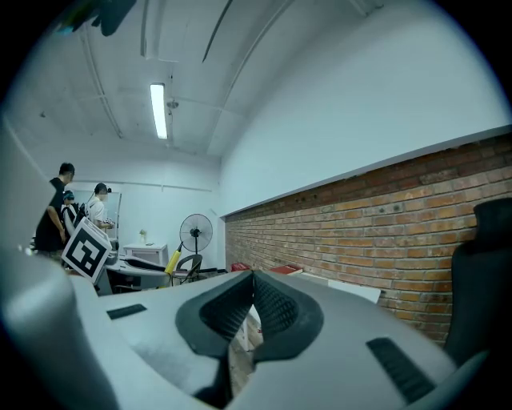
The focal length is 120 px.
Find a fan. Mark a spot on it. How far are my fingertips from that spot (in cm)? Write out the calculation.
Where the fingertips would meet: at (248, 263), depth ≈ 10.7 cm
Fan: at (200, 225), depth ≈ 229.2 cm
Forward = object depth - fingertip depth = 229.2 - 10.7 = 218.5 cm
Right of the fingertips ≈ -111.8 cm
Down from the fingertips ≈ 33.2 cm
Total distance = √(forward² + right² + down²) = √(218.5² + (-111.8)² + 33.2²) = 247.7 cm
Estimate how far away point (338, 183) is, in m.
0.72
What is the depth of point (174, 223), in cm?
241.4
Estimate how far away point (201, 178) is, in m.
2.85
